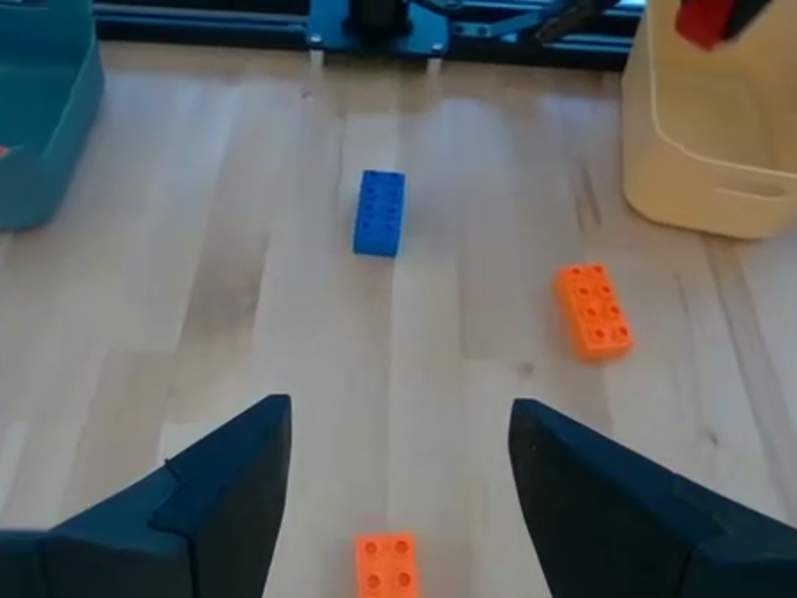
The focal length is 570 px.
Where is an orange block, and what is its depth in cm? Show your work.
Location: (387, 581)
Opposite edges: (356, 588), (418, 583)
Apparent size = √((418 - 356)² + (588 - 583)²) = 62 px
Physical size ≈ 3.2 cm
Depth = focal length · physical size / apparent size = 570 · 3.2 / 62 = 29.4 cm
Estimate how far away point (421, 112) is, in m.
0.501
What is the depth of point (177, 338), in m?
0.386
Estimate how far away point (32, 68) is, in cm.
51.1
